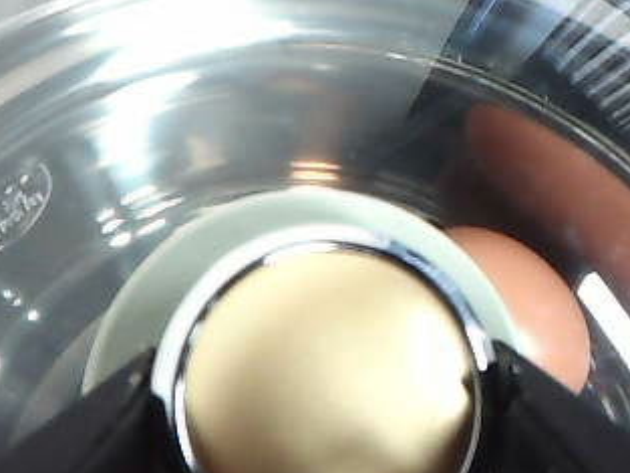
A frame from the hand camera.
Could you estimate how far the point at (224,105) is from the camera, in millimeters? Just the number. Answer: 214
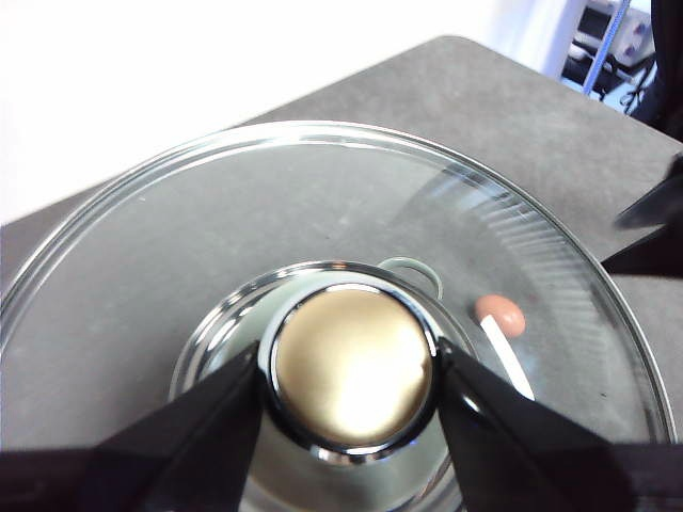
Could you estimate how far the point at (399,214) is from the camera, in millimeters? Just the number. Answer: 685
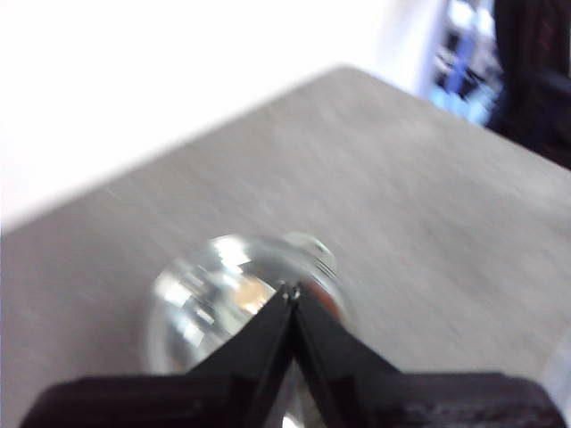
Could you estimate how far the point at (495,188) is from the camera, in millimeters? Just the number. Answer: 828
